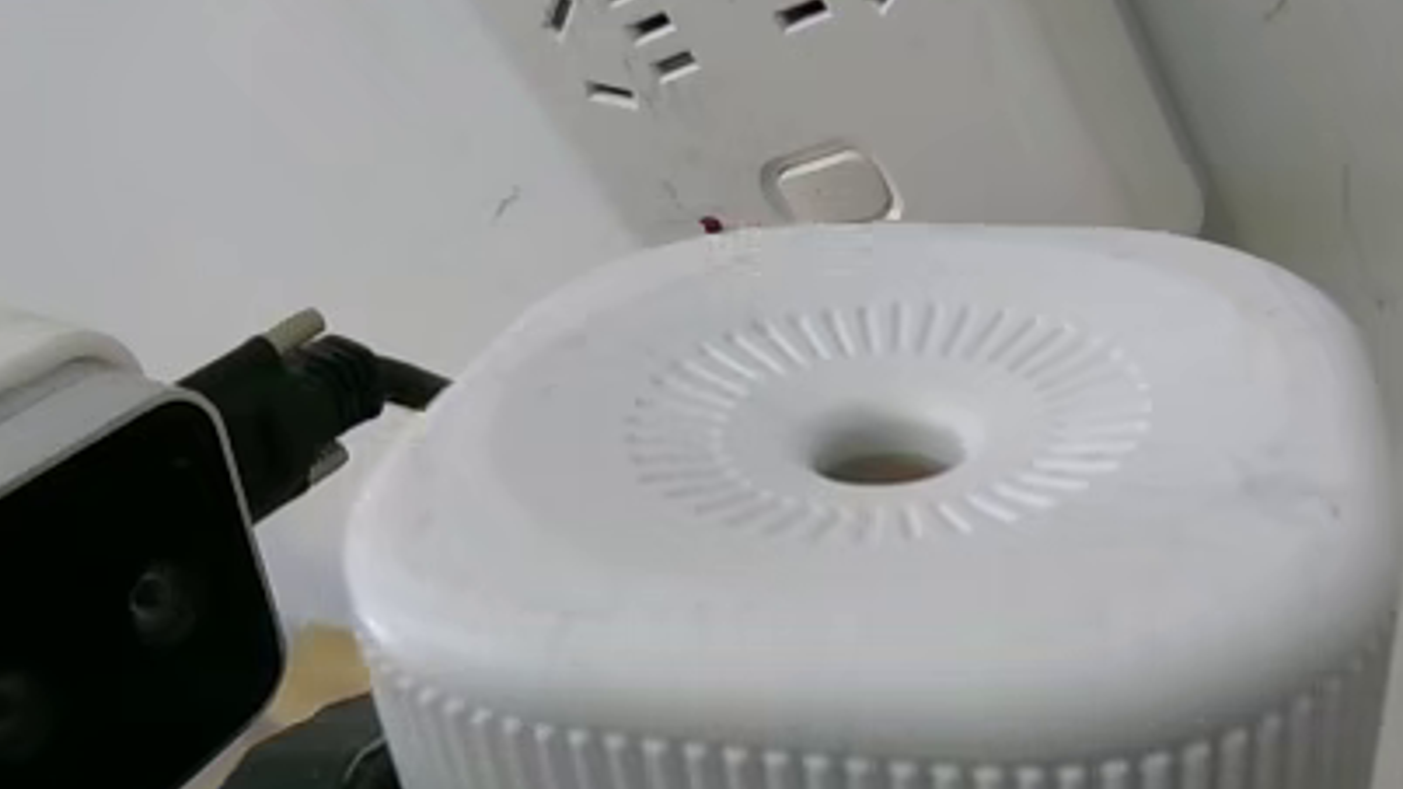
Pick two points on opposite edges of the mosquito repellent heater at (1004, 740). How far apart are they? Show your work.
Physical size ≈ 4.9 cm
Endpoints: (386, 722), (1374, 752)
Size in pixels = sqrt((1374 - 386)^2 + (752 - 722)^2) = 988 px
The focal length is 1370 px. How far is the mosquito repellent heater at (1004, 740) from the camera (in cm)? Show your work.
Depth = focal length * physical size / size in pixels = 1370 * 4.9 / 988 = 6.8 cm
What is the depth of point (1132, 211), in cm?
16.7
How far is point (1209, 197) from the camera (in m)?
0.201
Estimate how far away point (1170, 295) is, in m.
0.087
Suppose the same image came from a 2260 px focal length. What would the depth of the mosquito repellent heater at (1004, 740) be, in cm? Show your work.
Depth = focal length * physical size / size in pixels = 2260 * 4.9 / 988 = 11.2 cm
